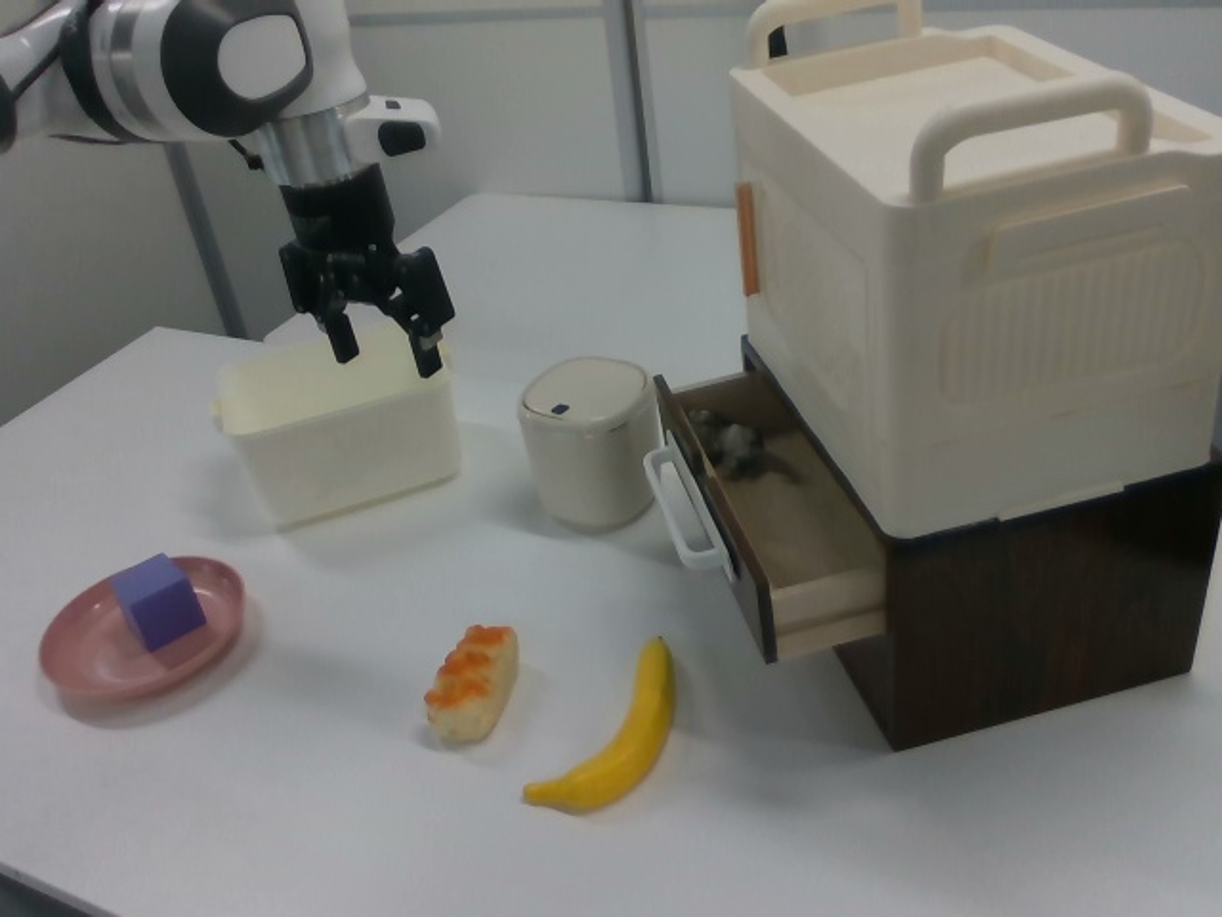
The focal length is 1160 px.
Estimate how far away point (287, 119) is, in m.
0.795
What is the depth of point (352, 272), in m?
0.877
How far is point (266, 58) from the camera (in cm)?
72.6
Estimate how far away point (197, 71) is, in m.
0.697
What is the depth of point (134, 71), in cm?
70.3
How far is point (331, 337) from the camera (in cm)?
94.8
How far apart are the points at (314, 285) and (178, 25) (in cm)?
28.8
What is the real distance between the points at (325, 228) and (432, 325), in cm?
10.4
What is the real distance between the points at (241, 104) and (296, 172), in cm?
10.0
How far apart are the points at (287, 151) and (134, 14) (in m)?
0.136
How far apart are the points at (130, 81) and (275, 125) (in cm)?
11.1
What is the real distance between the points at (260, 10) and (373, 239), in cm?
18.7
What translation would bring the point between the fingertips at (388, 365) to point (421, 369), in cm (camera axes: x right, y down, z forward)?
3.2, 0.6, -3.6
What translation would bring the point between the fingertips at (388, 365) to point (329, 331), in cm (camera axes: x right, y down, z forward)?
-4.8, -2.8, -0.1
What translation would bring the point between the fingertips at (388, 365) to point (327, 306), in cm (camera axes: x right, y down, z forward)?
-4.3, -4.5, -2.7
